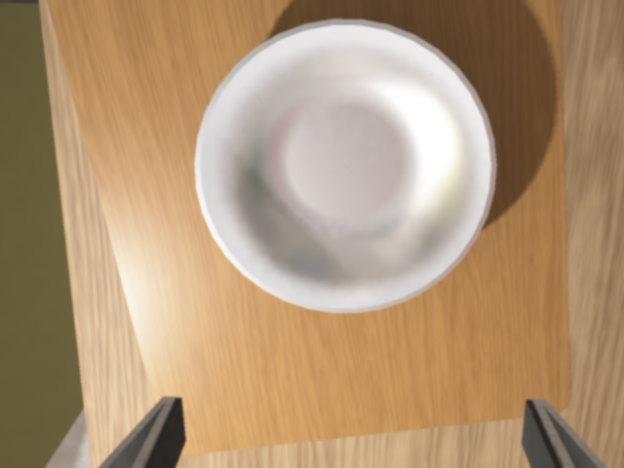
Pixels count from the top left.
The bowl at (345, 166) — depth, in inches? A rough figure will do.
I'd say 15 in.

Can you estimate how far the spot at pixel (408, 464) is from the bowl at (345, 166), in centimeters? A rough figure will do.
It's about 22 cm.

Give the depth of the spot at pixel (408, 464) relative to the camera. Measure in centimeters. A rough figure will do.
46 cm or so.

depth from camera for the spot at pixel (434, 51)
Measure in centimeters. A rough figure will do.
Approximately 33 cm.

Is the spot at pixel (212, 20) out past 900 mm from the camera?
No

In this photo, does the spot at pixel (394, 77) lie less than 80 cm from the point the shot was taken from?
Yes

